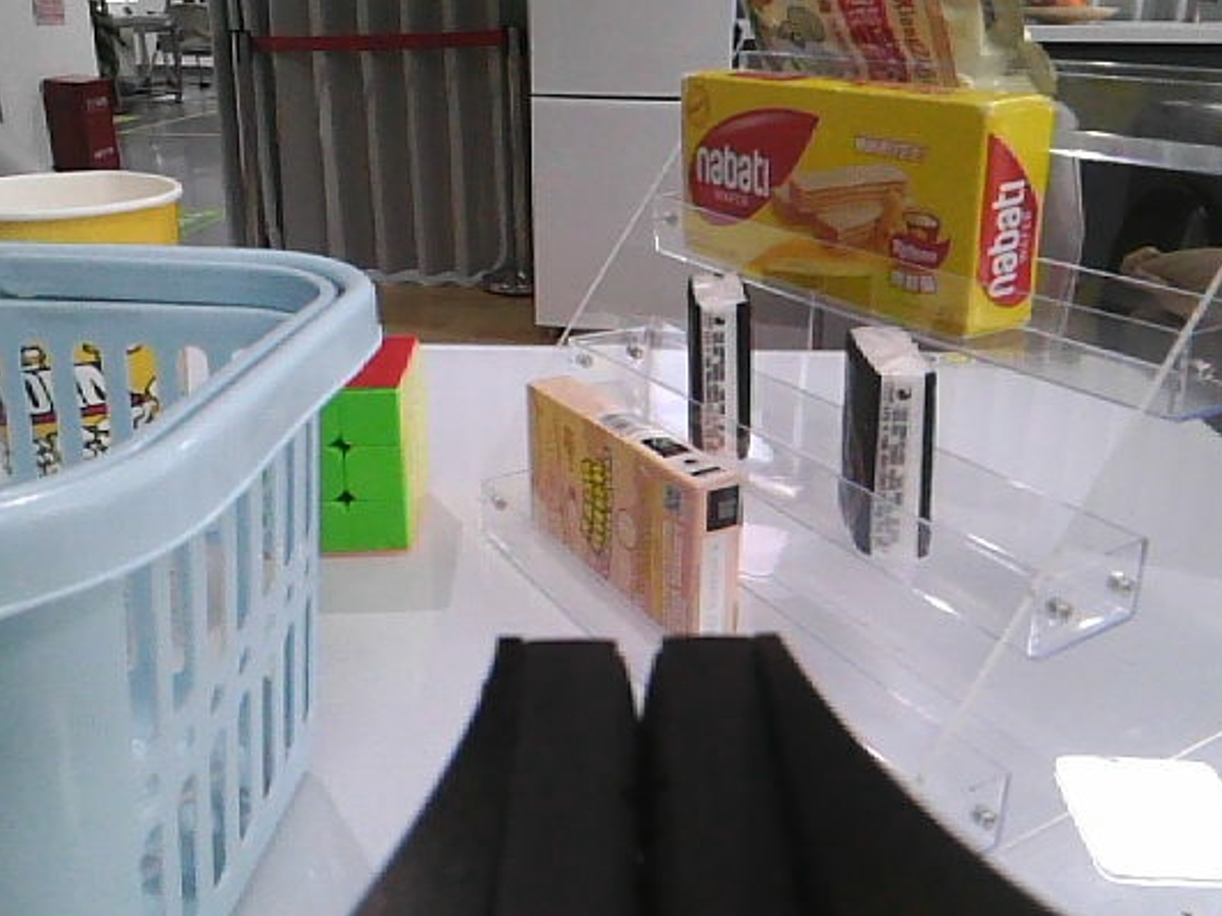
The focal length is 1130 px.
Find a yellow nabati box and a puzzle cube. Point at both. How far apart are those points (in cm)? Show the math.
Yellow nabati box: pixel (884, 199), depth ≈ 46.4 cm
Puzzle cube: pixel (373, 424), depth ≈ 55.6 cm
Gap in the image plane ≈ 24.7 cm
Depth gap = 55.6 - 46.4 = 9.2 cm
Distance = sqrt(gap in the image plane^2 + depth gap^2) = sqrt(24.7^2 + 9.2^2) = 26.4 cm
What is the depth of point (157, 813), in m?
0.280
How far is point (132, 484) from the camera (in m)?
0.220
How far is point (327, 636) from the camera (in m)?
0.512
